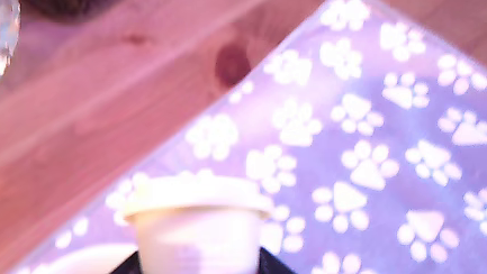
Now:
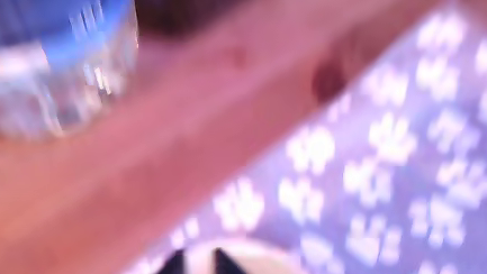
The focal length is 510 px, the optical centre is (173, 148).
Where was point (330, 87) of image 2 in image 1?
[233, 71]
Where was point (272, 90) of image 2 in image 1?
[173, 74]
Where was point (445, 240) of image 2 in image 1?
[350, 225]
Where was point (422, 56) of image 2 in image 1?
[325, 40]
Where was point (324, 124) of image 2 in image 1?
[227, 109]
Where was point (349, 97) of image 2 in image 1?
[252, 81]
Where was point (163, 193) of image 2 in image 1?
[50, 188]
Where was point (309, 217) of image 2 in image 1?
hidden
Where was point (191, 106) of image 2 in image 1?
[85, 91]
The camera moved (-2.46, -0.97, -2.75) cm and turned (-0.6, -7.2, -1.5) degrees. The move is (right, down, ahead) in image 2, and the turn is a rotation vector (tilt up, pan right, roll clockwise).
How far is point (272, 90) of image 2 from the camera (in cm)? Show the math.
Same point in image 1: (173, 74)
Lens distortion: small
With the camera's turn undone = (173, 74) rotated by (0.6, 7.2, 1.5) degrees = (240, 69)
Disparity in x = 240 − 272 = -32 px
Pixels from centre = 240 − 173 = 67 px
Depth = (focal length × move right − pixels from centre × move ahead) / disparity = (510 × (-2.46) − 67 × (-2.75)) / (-32) = (-1254.6 − (-184.25)) / (-32) = -1070.35 / (-32) = 33.4 cm
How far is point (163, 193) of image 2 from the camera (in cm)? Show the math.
Same point in image 1: (50, 188)
Lens distortion: small
With the camera's turn undone = (50, 188) rotated by (0.6, 7.2, 1.5) degrees = (115, 179)
Disparity in x = 115 − 163 = -48 px
Pixels from centre = 115 − 173 = -58 px
Depth = (focal length × move right − pixels from centre × move ahead) / disparity = (510 × (-2.46) − (-58) × (-2.75)) / (-48) = (-1254.6 − 159.5) / (-48) = -1414.1 / (-48) = 29.5 cm
